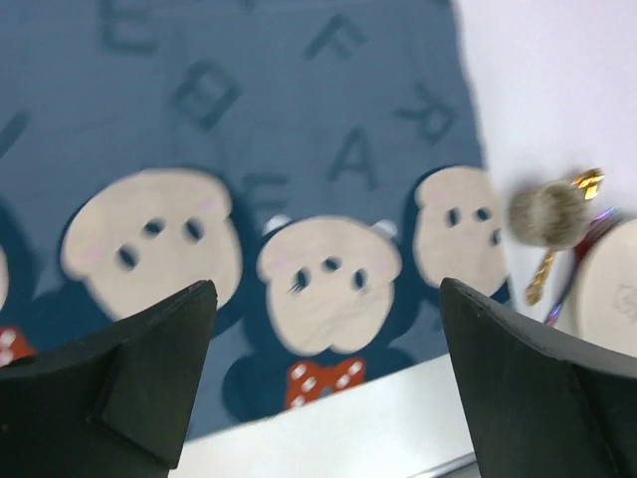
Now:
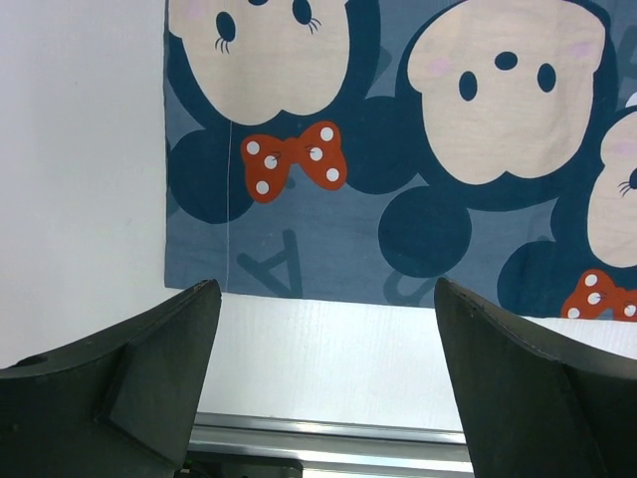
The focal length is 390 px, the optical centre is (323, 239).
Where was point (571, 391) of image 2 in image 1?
on the gripper
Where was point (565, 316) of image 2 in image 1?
[291, 406]
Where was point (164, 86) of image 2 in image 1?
out of view
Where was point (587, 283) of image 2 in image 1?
[296, 376]
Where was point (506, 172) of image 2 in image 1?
hidden
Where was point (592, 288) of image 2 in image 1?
[303, 377]
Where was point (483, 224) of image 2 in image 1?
hidden
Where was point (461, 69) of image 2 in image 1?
[117, 245]
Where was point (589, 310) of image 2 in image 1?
[310, 393]
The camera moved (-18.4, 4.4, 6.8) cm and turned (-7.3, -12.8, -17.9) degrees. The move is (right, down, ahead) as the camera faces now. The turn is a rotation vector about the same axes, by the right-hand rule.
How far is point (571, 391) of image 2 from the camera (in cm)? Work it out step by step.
Same point in image 1: it moves with the camera, so can't triangulate
Depth by eye ~ 6.5 cm
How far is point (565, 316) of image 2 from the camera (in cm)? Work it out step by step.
Same point in image 1: (291, 406)
Lens distortion: small
With the camera's turn undone = (291, 406) rotated by (7.3, 12.8, 17.9) degrees = (337, 346)
Parallax in x = 337 - 565 = -228 px
Pixels from centre = 337 - 323 = 14 px
Depth = (focal length * move right - pixels from centre * move ahead) / parallax = (390 * (-18.4) - 14 * 6.8) / (-228) = (-7176 - 95.2) / (-228) = -7271.2 / (-228) = 31.9 cm
